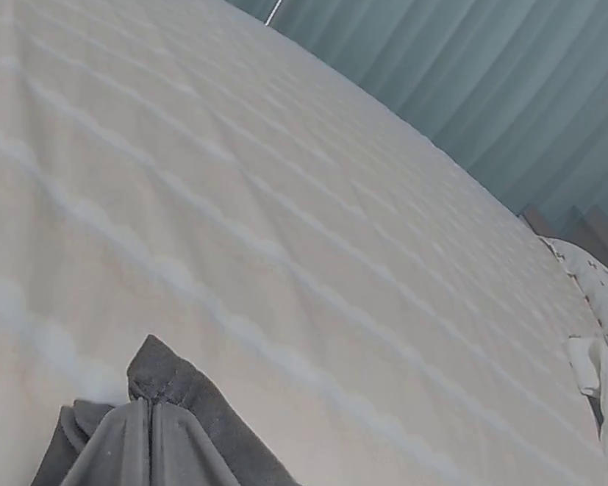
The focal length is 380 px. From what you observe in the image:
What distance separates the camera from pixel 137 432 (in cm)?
7.6

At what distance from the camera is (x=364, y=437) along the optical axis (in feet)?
0.735

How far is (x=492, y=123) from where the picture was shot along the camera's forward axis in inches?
59.41

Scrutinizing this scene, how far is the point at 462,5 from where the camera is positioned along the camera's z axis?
4.189 feet

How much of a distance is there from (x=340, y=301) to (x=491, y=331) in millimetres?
270

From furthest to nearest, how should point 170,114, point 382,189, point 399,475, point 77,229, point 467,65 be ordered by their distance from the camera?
point 467,65 → point 382,189 → point 170,114 → point 399,475 → point 77,229

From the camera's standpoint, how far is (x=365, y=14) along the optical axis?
4.319 ft

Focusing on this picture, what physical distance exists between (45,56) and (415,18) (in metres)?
1.393

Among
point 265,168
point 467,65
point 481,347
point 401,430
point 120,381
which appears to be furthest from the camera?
point 467,65

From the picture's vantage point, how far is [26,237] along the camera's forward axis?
0.490ft

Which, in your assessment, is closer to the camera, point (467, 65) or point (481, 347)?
point (481, 347)

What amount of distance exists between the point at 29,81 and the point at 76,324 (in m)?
0.209

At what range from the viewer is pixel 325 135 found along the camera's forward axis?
0.546m

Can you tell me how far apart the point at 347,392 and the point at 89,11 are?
516 millimetres

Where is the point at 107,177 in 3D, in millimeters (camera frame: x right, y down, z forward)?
(-121, -42, 215)

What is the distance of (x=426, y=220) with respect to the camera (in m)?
0.569

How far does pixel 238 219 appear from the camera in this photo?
0.277m

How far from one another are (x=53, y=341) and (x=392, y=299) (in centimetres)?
28.0

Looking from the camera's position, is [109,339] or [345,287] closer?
[109,339]

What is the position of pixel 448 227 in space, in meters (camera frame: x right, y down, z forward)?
(0.227, -0.022, 0.623)

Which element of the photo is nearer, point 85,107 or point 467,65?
point 85,107

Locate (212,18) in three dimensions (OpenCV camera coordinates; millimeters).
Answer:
(-163, -477, 723)
